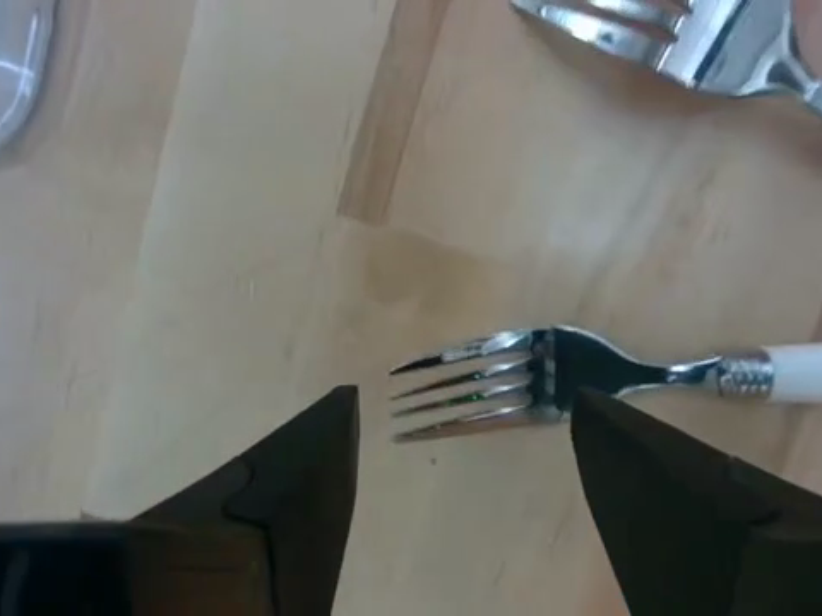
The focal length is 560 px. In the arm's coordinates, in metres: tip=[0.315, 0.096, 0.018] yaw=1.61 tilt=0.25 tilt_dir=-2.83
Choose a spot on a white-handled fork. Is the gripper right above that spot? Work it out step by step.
White-handled fork: pixel (584, 372)
Where the gripper would land: (467, 381)
Gap right in the picture ≈ 0.027 m
Gap up in the picture ≈ 0.003 m
Picture right, in the arm's axes = (cos(yaw), sin(yaw)) = (cos(1.61), sin(1.61)) = (-0.039, 0.999)
Picture up, in the arm's axes = (-sin(yaw), cos(yaw)) = (-0.999, -0.039)
Move = gap right × picture right + gap up × picture up = 0.027 × (-0.039, 0.999) + 0.003 × (-0.999, -0.039) = (-0.004, 0.027) m
Target = tip + move = (0.315, 0.096) + (-0.004, 0.027) = (0.311, 0.123) m
Length of the move = √((-0.004)² + 0.027²) = 0.027 m
Lined up (within 0.02 m)? 0.027 ≥ 0.02, so no
